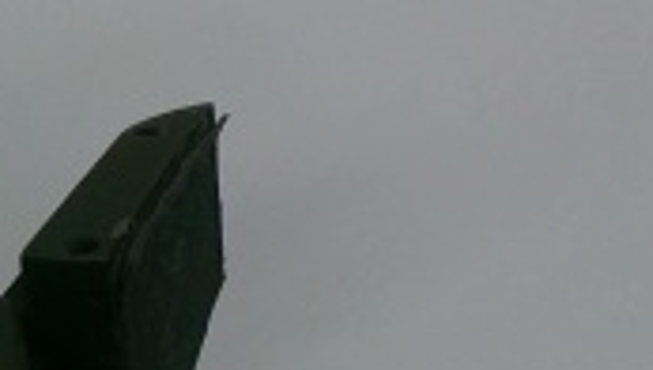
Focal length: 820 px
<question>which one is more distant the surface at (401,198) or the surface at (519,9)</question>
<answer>surface at (519,9)</answer>
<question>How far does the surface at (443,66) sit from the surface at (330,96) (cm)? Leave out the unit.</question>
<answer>4.2</answer>
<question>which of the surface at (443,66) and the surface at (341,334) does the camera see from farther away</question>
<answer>surface at (443,66)</answer>
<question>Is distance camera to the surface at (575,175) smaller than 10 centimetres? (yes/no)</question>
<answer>No</answer>
